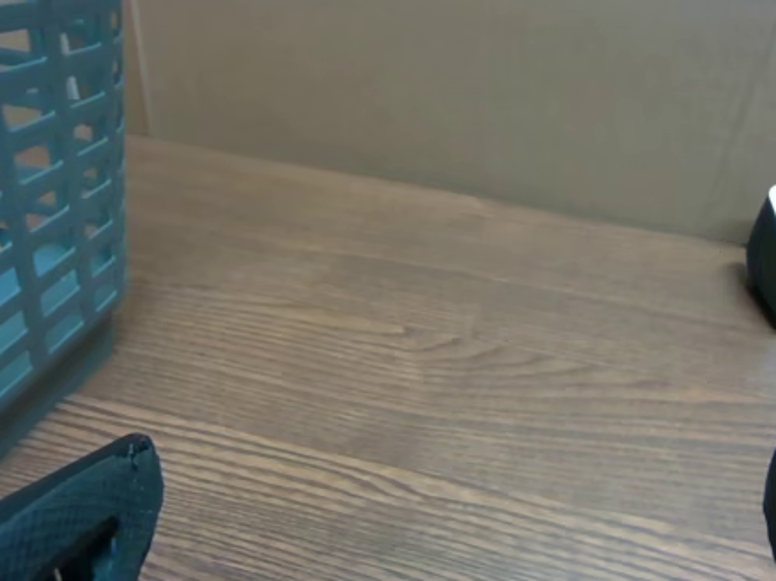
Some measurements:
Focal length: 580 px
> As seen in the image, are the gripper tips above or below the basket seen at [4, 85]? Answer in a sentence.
In the image, the gripper tips are below the basket seen at [4, 85].
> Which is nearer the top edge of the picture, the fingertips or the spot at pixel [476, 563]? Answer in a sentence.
The fingertips are closer to the top edge than the spot at pixel [476, 563].
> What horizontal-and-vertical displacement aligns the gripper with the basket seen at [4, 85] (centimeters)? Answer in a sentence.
To center the basket on the tool axis, the gripper moves 17.1 centimeters left and 3.8 centimeters up.
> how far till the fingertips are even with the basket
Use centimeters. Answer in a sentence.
Only counting the approach direction, the basket is forward of the fingertip plane by 15.3 centimeters.
